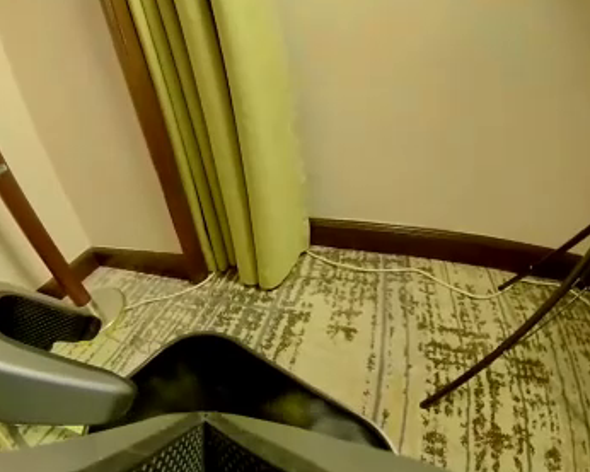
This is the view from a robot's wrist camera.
More than 1500 mm between the camera and point (179, 304)? (Y/N)
N

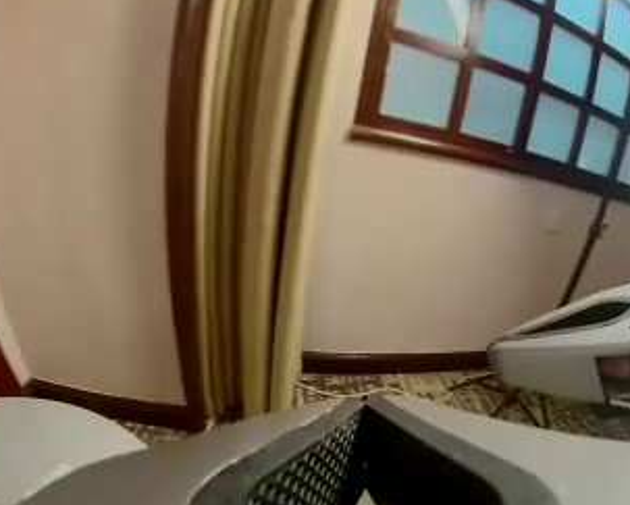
More than 300 mm between the camera and point (227, 40)? (Y/N)
Y

